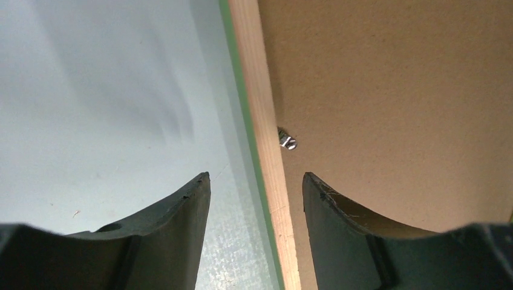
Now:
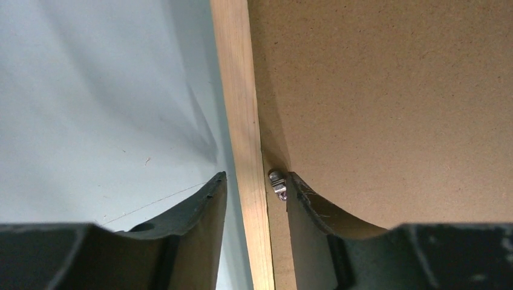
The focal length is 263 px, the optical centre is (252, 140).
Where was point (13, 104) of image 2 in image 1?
out of view
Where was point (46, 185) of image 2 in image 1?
out of view
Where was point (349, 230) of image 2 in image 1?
on the gripper
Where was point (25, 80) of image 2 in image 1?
out of view
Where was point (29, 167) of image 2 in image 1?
out of view
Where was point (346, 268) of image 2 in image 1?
on the gripper
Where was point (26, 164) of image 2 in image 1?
out of view
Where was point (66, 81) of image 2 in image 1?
out of view
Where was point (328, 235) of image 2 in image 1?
on the gripper
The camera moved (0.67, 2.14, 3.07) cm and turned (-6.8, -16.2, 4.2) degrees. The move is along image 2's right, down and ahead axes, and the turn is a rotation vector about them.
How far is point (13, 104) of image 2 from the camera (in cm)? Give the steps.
Same point in image 1: out of view, so can't triangulate
Depth by eye ≈ 13.0 cm
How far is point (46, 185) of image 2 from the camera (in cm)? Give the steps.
Same point in image 1: out of view, so can't triangulate
Depth by eye ≈ 15.2 cm
